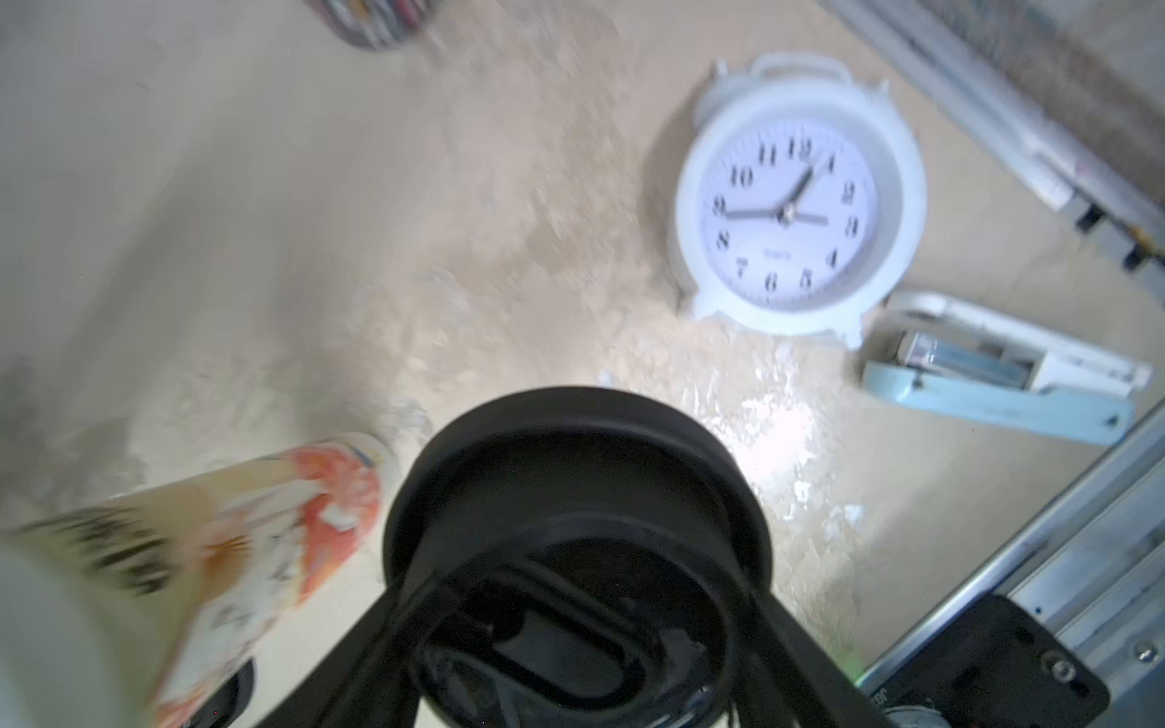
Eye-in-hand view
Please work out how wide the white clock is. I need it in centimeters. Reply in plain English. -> My estimate is 10.3 centimetres.
